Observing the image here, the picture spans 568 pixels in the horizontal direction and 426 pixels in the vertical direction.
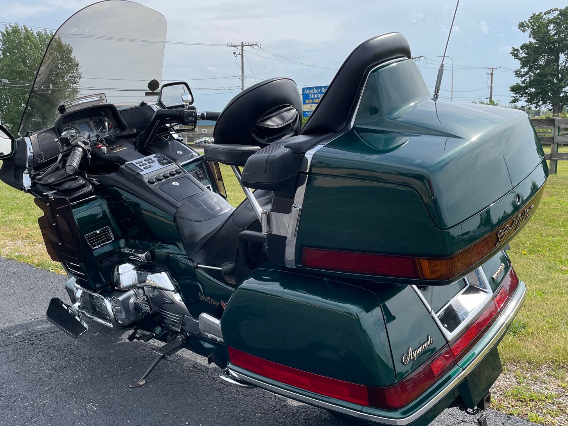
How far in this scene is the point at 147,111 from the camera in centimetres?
390

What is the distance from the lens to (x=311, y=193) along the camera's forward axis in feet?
6.29

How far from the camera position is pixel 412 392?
1.85 m

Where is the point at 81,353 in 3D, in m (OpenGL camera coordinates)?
(-1.45, -1.01, -3.76)

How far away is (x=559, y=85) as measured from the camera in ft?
161

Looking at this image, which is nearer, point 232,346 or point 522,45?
point 232,346

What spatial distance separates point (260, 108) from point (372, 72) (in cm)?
63

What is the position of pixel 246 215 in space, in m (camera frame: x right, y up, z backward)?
(-0.19, -0.01, -2.66)

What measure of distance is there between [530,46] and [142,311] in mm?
55454

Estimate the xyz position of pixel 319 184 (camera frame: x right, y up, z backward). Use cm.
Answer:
(13, 10, -189)

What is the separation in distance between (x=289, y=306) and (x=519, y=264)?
407cm

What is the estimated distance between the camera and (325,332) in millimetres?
1840

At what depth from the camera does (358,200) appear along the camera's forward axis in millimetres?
1800

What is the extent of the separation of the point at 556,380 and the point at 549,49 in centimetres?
5473

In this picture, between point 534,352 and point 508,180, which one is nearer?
point 508,180

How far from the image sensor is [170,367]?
3.49 metres

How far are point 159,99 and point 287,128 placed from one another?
1703 mm

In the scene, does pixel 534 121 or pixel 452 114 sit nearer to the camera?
pixel 452 114

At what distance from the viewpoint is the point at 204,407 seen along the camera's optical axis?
9.76 ft

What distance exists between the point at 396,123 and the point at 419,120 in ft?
0.29

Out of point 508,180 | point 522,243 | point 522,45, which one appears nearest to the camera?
point 508,180

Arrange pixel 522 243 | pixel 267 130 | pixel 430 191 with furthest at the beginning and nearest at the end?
1. pixel 522 243
2. pixel 267 130
3. pixel 430 191

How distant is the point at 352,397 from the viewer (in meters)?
1.86
